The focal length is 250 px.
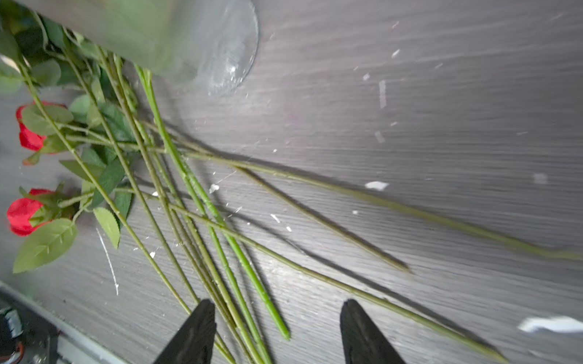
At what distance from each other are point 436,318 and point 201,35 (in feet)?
0.73

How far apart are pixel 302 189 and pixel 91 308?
1.007ft

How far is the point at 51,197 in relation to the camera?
0.27 metres

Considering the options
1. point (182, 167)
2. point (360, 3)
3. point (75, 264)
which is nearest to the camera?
point (360, 3)

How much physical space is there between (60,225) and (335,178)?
0.963 ft

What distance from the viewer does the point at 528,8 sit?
13.5cm

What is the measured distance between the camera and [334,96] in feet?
0.57

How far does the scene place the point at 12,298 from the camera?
1.184 ft

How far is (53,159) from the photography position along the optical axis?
0.32 meters

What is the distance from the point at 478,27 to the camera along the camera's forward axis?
0.14 meters

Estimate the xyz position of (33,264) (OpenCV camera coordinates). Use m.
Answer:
(-0.259, 0.077, 0.235)

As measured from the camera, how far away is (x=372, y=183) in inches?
6.60

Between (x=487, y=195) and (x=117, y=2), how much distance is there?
8.57 inches

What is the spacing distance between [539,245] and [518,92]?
0.08m

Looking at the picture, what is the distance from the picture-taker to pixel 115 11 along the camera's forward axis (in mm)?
113

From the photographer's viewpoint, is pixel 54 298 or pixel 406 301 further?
pixel 54 298

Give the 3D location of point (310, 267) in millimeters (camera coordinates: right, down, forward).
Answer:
(13, 60, 186)

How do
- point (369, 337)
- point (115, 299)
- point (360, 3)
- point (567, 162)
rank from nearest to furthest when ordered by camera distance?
point (369, 337) → point (567, 162) → point (360, 3) → point (115, 299)

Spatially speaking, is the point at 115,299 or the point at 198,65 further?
the point at 115,299

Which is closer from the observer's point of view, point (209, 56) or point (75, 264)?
point (209, 56)

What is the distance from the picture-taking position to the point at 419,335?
161 millimetres

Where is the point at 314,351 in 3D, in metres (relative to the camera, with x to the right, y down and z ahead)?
(0.016, 0.118, 0.187)

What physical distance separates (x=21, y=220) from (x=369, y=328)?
37.6 cm
